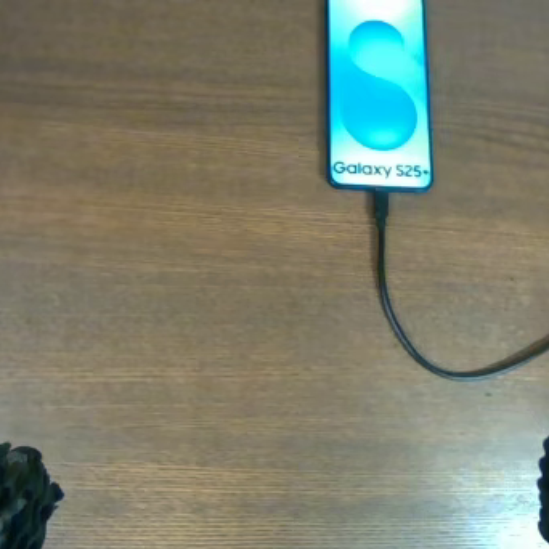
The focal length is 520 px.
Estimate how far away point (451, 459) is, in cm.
34.8
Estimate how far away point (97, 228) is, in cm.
33.6
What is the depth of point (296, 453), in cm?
33.3
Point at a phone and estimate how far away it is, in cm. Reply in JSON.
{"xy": [379, 82], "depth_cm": 37.5}
